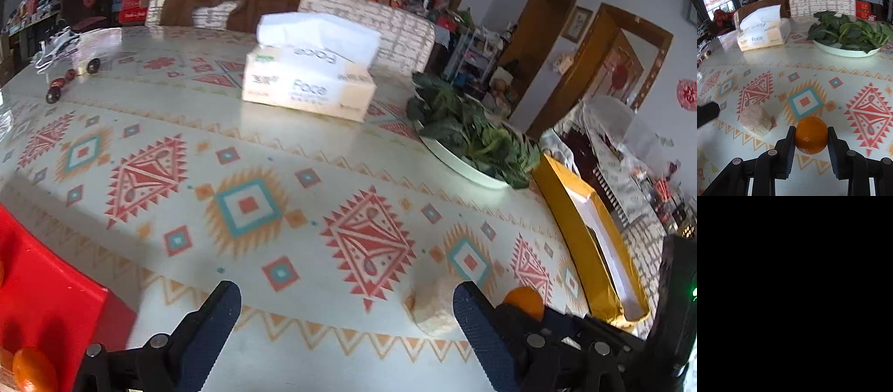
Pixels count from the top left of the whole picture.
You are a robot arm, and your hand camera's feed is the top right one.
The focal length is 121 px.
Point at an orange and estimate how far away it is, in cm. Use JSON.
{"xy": [811, 135], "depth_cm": 9.8}
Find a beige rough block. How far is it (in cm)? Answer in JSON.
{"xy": [756, 120], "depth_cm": 12.2}
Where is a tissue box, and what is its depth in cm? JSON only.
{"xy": [763, 34], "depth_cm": 25.6}
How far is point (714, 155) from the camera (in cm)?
12.5
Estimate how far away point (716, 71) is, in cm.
27.3
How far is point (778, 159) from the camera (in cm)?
7.3
